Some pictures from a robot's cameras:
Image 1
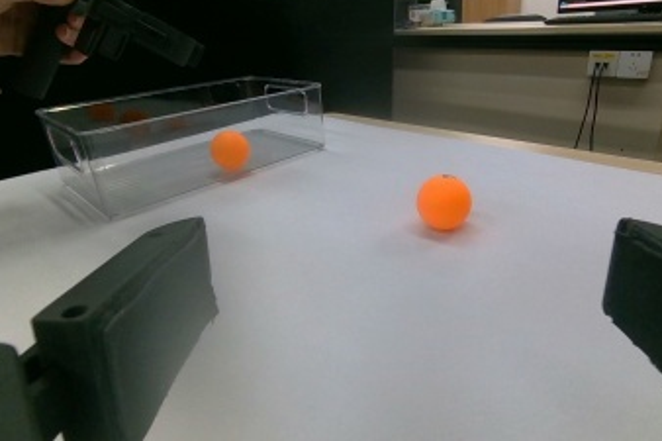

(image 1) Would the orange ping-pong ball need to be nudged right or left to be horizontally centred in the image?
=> Left
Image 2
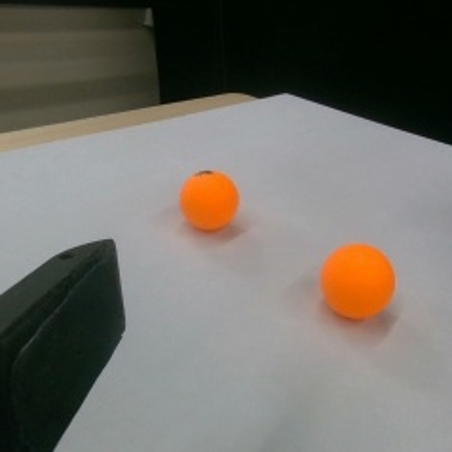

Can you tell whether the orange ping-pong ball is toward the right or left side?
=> Right
